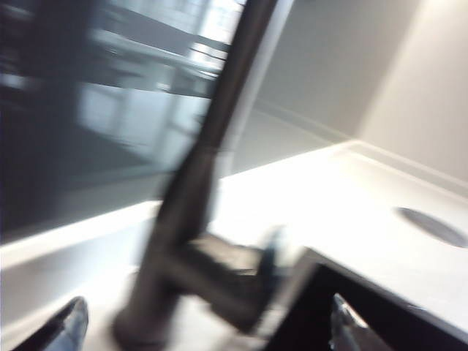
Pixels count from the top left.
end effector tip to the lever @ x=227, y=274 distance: 3 inches
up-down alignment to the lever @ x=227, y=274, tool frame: down 2 inches
